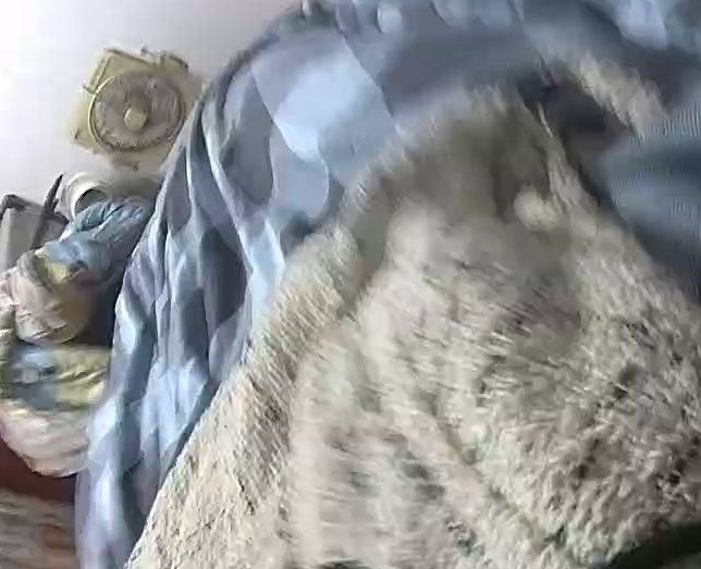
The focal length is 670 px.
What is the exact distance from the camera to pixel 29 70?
2328mm

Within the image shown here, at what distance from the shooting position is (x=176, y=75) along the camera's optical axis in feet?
6.98

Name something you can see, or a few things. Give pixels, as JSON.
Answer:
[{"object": "garment", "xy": [478, 366]}]

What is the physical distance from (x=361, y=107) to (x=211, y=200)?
0.26m

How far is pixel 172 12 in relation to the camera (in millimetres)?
2285

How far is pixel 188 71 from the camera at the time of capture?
2127mm

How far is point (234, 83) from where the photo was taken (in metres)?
0.58

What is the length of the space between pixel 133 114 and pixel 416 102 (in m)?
2.09

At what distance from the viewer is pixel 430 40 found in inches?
13.02

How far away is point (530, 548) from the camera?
84 millimetres

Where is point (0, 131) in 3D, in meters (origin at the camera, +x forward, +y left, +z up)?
(2.461, 1.486, 0.679)

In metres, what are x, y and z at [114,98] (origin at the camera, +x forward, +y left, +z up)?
(2.114, 0.823, 0.642)

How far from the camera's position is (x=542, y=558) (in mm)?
82

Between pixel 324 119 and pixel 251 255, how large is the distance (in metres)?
0.13
